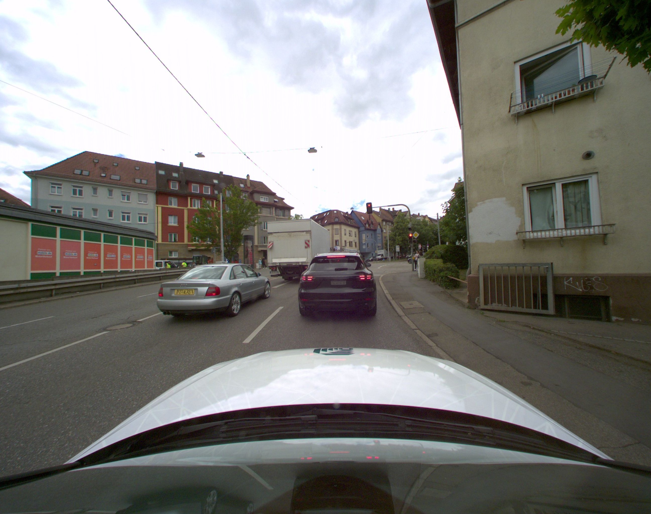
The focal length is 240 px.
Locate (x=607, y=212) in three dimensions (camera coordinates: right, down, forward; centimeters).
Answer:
(567, -87, 498)

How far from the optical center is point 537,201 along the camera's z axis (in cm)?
577

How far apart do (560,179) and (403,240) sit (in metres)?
60.3

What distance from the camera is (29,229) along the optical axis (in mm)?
10934

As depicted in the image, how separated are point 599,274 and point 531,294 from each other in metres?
1.19

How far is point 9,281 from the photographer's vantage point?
8775 millimetres

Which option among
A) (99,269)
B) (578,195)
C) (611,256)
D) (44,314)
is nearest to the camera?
(611,256)

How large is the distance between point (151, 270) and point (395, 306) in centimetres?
1618

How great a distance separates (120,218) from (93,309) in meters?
42.8

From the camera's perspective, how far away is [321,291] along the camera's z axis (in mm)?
5669

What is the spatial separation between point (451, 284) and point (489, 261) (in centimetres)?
258

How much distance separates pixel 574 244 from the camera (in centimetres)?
526

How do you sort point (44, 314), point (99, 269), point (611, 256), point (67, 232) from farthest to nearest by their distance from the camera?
point (99, 269) → point (67, 232) → point (44, 314) → point (611, 256)

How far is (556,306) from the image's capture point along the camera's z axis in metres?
5.55

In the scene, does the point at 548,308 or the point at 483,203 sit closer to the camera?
the point at 548,308

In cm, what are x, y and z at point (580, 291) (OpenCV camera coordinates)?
(526, 73, 512)

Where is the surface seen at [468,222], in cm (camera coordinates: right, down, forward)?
(356, -84, 626)

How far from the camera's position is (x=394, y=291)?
914cm

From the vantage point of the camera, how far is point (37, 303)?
9.21 m

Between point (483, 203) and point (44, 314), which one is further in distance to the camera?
point (44, 314)

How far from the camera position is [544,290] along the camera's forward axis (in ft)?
17.8

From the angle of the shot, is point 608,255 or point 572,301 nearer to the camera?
point 608,255

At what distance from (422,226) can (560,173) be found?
67.6m
